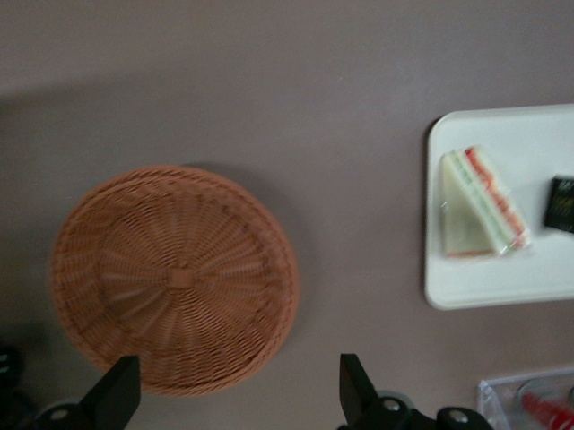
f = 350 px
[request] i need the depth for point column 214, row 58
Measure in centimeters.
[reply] 41.2
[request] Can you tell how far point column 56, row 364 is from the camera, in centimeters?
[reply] 48.3
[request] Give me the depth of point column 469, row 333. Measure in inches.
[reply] 20.1
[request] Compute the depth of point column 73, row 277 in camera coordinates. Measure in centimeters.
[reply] 41.9
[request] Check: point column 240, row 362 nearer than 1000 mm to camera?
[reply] Yes
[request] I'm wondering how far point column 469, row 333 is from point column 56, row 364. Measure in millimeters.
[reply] 593
